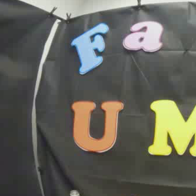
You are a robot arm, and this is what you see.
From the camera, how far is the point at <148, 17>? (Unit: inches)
43.8
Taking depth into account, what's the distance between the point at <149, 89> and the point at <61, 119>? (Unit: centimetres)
52.6
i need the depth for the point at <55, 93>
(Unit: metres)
1.113
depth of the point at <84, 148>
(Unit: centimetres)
101.5
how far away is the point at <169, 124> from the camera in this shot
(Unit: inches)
34.2
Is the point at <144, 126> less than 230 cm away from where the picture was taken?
yes
